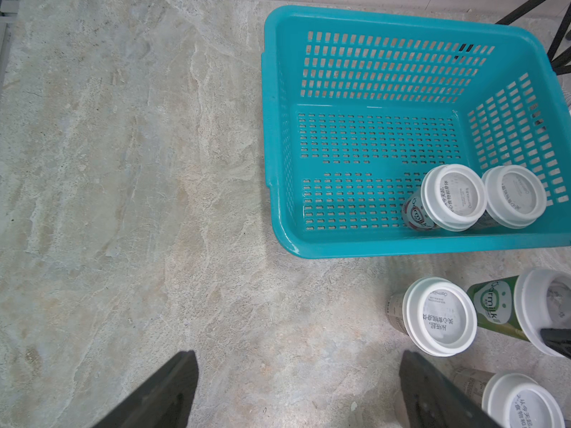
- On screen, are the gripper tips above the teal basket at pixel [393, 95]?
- No.
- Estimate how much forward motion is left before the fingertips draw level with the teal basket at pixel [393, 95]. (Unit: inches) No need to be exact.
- Approximately 13 inches.
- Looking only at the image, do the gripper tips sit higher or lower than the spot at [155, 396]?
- Higher.
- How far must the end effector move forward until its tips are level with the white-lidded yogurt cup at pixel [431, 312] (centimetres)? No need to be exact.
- Approximately 11 centimetres.
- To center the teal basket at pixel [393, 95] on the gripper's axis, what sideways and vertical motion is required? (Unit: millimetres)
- 137 millimetres right; 86 millimetres up.
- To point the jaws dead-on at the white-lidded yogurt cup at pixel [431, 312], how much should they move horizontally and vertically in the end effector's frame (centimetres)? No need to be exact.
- 13 centimetres right; 9 centimetres down.
